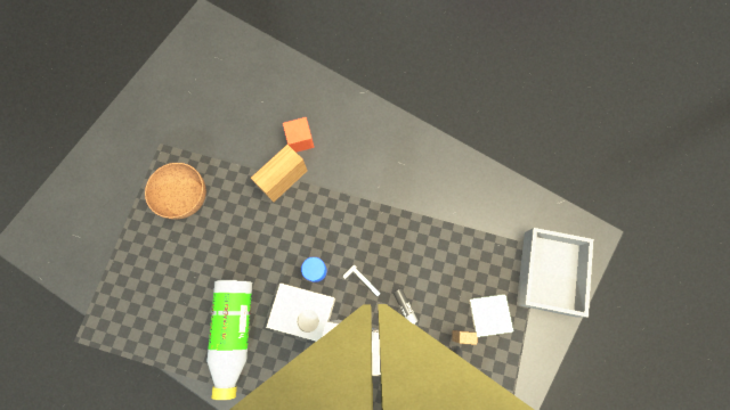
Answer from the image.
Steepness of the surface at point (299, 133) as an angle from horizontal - 1 degree
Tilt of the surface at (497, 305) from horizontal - 0 degrees
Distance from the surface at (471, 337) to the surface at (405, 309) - 9.5cm
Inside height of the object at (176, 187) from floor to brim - 3.4cm
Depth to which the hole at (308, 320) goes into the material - 1.3cm
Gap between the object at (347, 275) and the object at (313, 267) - 2.3cm
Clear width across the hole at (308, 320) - 3.0cm
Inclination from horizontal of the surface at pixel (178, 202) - 0 degrees
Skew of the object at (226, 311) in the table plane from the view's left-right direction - 89 degrees
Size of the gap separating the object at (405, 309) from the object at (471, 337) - 5.0cm
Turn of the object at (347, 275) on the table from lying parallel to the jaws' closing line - 47 degrees
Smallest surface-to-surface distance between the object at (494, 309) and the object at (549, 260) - 1.6cm
